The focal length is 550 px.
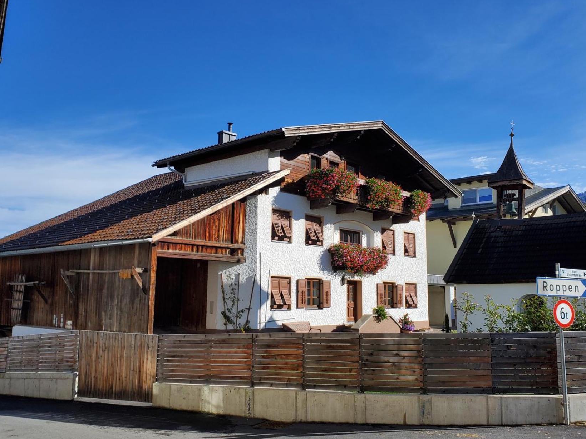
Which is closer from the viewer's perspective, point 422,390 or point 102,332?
point 422,390

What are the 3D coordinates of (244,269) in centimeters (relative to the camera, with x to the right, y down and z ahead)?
(-154, 159, 1760)

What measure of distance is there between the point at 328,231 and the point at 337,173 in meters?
2.53

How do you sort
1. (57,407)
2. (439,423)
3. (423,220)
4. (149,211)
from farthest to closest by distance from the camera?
(423,220), (149,211), (57,407), (439,423)

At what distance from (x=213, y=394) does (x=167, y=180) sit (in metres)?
14.7

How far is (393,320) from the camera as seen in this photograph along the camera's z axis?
847 inches

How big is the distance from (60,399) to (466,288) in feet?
44.6

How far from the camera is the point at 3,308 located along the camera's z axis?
20.0 metres

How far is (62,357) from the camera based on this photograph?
1358cm

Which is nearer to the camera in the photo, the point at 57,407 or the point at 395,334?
the point at 395,334

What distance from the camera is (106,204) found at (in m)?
23.2

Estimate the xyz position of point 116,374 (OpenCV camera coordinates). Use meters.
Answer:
(-3.98, 3.48, 12.33)

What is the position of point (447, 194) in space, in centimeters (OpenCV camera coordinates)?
(752, -121, 2705)

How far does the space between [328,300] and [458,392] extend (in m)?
10.7

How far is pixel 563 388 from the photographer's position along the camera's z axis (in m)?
9.23

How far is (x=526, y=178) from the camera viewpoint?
2416 cm

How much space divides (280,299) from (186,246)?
424 centimetres

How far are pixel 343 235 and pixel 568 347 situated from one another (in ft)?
40.7

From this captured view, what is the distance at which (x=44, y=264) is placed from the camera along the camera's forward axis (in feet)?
60.0

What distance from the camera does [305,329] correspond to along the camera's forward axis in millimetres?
18245

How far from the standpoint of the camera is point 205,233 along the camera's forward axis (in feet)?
53.0

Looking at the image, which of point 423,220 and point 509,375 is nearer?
point 509,375

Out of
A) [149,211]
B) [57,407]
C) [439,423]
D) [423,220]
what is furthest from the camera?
[423,220]
